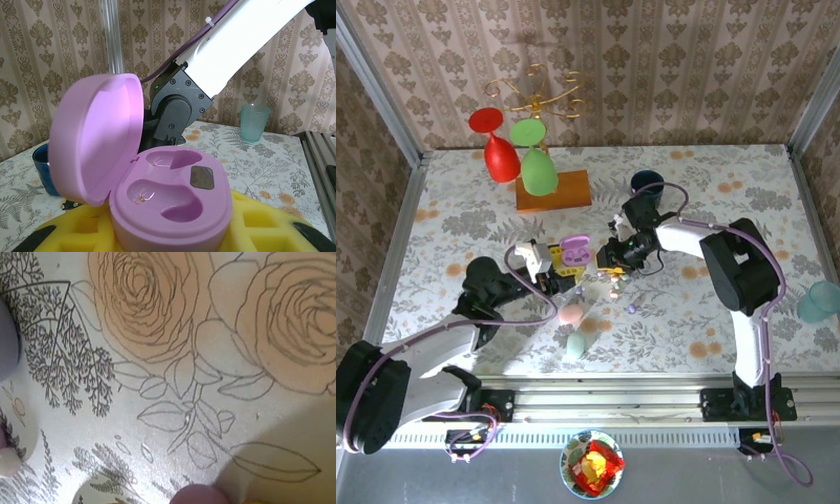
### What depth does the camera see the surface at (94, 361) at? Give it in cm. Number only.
11.8

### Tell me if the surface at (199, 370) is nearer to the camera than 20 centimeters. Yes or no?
yes

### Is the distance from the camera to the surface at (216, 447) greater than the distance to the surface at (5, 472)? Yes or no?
no

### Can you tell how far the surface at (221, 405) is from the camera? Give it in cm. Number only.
8.9

